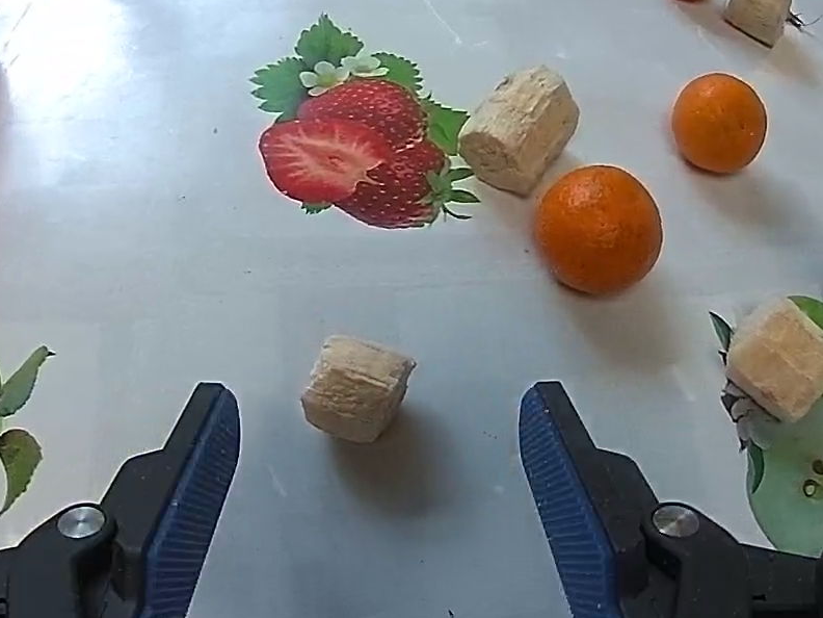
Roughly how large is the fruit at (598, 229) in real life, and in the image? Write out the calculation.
True size ≈ 3.5 cm
Edge pixels: (567, 174), (630, 284)
Size in the image = √((630 − 567)² + (284 − 174)²) = 127 px
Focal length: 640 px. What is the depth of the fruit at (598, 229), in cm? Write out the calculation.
Distance from the camera = focal length × true size / size in the image = 640 × 3.5 / 127 = 17.6 cm
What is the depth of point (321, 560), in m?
0.135
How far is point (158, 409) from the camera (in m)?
0.152
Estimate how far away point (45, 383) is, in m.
0.152
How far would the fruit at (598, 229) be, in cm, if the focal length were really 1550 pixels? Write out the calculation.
Distance from the camera = focal length × true size / size in the image = 1550 × 3.5 / 127 = 42.7 cm
